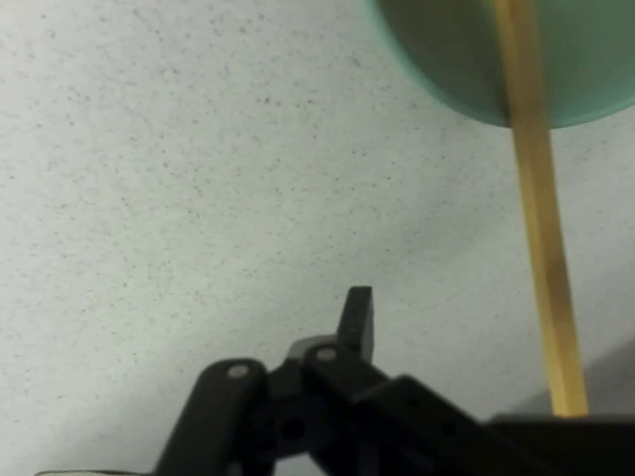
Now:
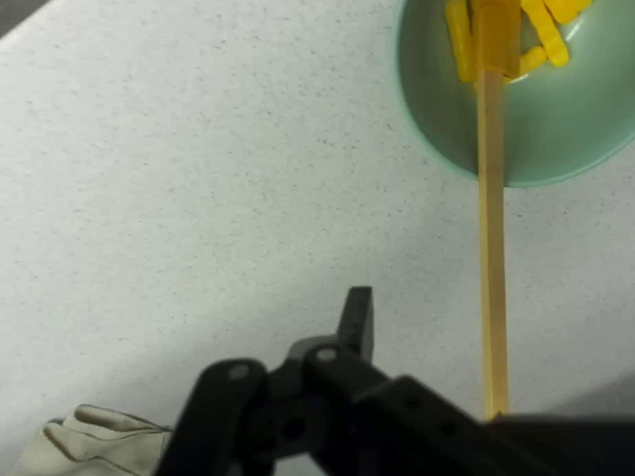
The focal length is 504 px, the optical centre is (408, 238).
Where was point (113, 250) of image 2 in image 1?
[8, 298]
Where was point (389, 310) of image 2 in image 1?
[393, 300]
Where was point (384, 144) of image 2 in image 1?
[353, 90]
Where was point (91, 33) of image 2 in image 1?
out of view
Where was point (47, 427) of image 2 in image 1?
out of view
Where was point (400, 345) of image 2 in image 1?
[413, 336]
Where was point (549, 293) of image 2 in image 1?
[586, 244]
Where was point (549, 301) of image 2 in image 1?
[586, 253]
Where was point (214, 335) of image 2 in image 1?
[179, 369]
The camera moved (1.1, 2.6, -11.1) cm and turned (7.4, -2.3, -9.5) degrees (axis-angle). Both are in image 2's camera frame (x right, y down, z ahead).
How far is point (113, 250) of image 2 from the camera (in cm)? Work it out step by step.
Same point in image 1: (8, 298)
Lens distortion: small
Without the rotation = (8, 298) rotated by (-7.4, 2.3, 9.5) degrees = (25, 297)
Parallax in x = 25 − 113 = -88 px
Pixels from centre = 25 − 408 = -383 px
Depth = (focal length × move right − pixels from centre × move ahead) ÷ parallax = (504 × 1.1 − (-383) × (-11.1)) ÷ (-88) = (554.4 − 4251.3) ÷ (-88) = -3696.9 ÷ (-88) = 42.0 cm
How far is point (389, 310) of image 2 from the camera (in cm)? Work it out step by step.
Same point in image 1: (393, 300)
Lens distortion: small
Without the rotation = (393, 300) rotated by (-7.4, 2.3, 9.5) degrees = (397, 365)
Parallax in y = 365 − 310 = 55 px
Pixels from centre = 365 − 238 = 127 px
Depth = (focal length × move down − pixels from centre × move ahead) ÷ parallax = (504 × 2.6 − 127 × (-11.1)) ÷ 55 = (1310.4 − (-1409.7)) ÷ 55 = 2720.1 ÷ 55 = 49.5 cm
